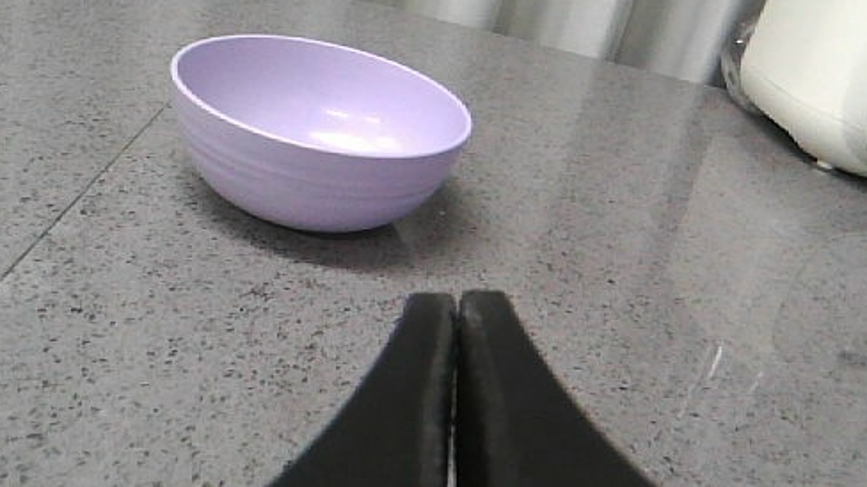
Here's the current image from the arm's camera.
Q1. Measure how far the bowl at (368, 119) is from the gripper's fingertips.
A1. 343 mm, roughly.

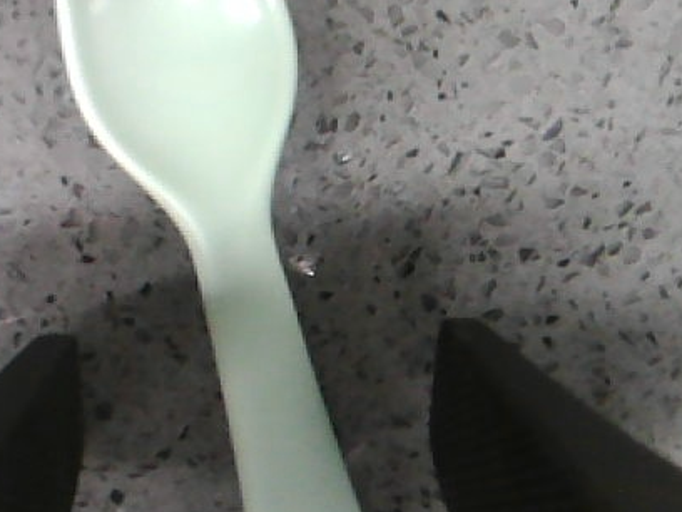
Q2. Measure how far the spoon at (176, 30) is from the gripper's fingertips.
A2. 54 mm, roughly.

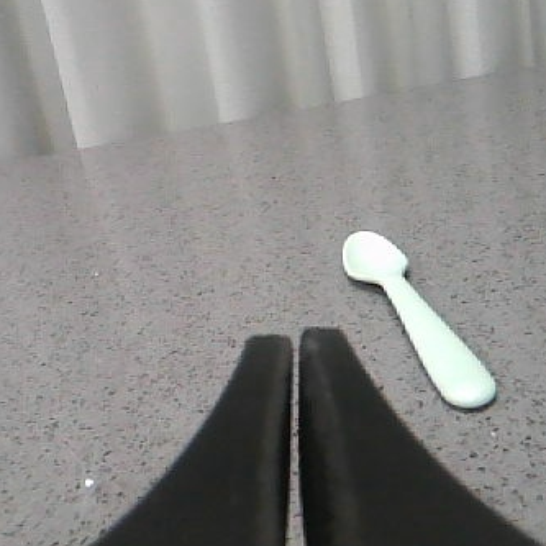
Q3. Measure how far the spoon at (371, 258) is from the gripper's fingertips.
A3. 322 mm, roughly.

